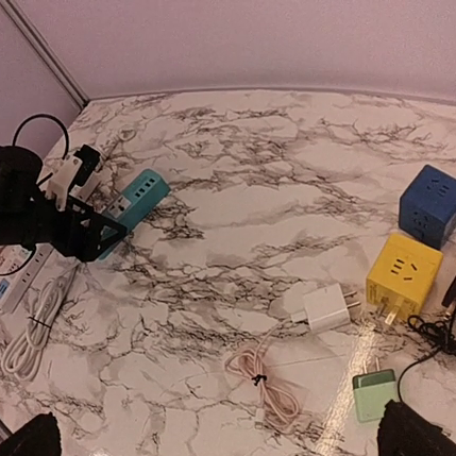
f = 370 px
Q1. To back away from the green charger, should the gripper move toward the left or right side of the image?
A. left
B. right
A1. A. left

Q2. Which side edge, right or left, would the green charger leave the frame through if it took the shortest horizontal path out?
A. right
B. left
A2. A. right

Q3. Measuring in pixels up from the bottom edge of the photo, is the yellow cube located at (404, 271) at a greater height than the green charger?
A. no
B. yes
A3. B. yes

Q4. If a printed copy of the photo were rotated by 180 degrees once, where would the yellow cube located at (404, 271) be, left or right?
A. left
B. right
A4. A. left

